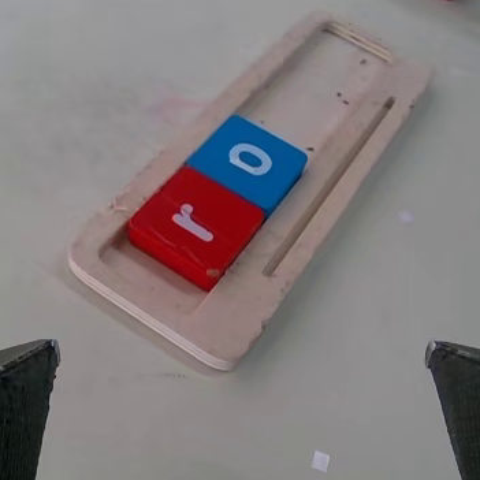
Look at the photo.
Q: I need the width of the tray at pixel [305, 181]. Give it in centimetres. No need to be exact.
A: 6 cm wide.
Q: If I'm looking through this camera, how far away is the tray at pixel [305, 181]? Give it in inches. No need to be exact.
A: 7 in or so.
